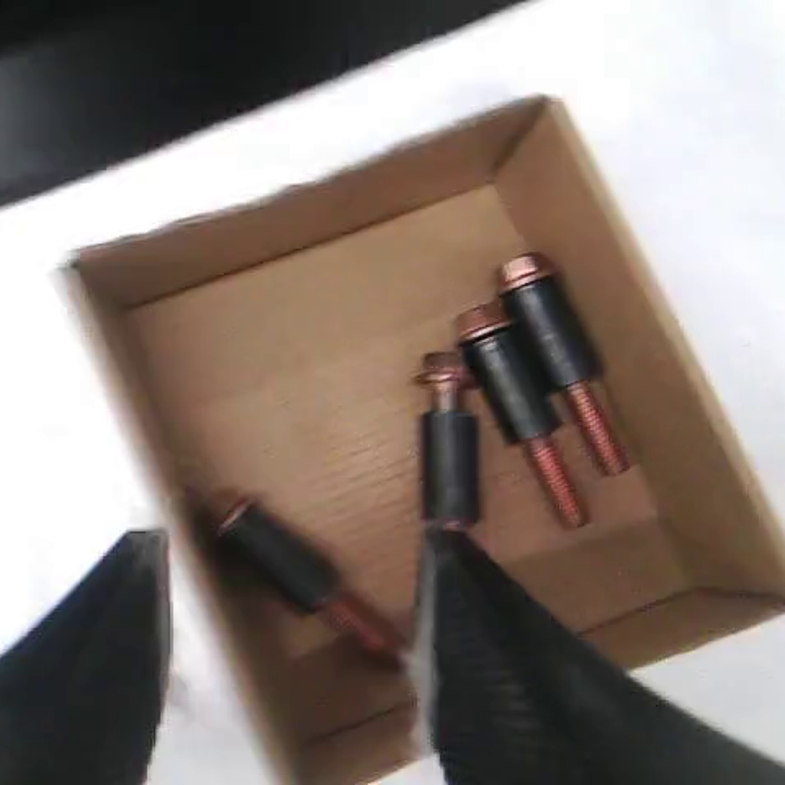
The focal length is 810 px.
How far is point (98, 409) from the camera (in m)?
0.26
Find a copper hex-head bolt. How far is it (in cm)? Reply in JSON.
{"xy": [491, 350], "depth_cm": 25.8}
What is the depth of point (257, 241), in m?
0.25
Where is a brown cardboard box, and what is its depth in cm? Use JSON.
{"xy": [265, 327], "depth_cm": 26.4}
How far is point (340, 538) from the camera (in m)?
0.25
